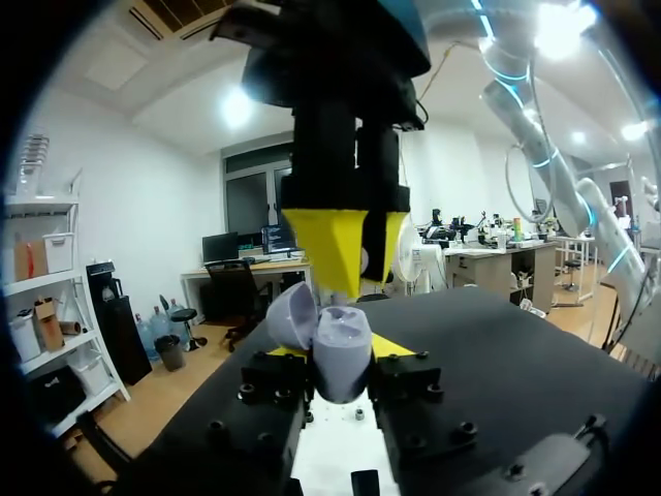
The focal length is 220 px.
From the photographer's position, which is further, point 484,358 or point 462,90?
point 462,90

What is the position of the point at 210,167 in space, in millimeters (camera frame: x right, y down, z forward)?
(-1987, -1297, 2711)

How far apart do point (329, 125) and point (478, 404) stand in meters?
0.308

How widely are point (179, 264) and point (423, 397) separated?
280.0 centimetres

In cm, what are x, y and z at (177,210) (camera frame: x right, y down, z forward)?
(-199.3, -51.9, 207.5)

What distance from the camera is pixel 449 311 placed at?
485mm

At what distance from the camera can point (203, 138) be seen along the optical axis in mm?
2172

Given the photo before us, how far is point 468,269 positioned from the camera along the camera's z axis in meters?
1.398

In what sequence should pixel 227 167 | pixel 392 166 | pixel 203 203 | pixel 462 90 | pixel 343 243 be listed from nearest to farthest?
pixel 343 243
pixel 392 166
pixel 462 90
pixel 203 203
pixel 227 167

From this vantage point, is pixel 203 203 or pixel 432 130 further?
pixel 203 203

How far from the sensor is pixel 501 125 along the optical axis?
2.080m

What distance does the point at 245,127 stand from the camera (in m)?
2.240

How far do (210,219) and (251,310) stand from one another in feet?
5.914

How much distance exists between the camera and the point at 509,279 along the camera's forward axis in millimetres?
1235

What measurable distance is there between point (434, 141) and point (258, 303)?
2.801 metres

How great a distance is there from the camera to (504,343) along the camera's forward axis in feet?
0.924

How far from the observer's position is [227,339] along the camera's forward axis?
193.1 centimetres

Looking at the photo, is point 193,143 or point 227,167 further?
point 227,167

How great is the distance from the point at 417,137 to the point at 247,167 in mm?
2476

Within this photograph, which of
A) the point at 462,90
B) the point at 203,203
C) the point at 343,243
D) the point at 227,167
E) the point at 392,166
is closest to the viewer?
the point at 343,243

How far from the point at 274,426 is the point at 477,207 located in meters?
3.090

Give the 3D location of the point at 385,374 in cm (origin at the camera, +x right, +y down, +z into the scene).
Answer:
(1.7, 4.5, 7.0)

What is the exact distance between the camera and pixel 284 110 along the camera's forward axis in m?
2.059
